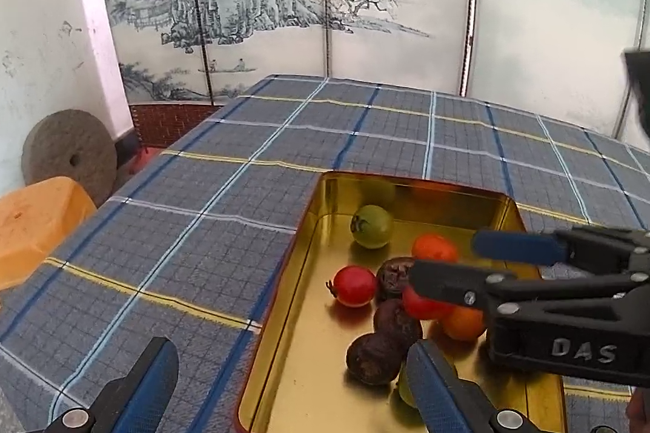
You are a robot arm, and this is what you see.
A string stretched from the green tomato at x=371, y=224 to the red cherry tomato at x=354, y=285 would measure 6.4 cm.
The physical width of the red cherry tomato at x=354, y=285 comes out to 3.1 cm.
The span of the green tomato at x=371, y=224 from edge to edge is 3.5 cm.
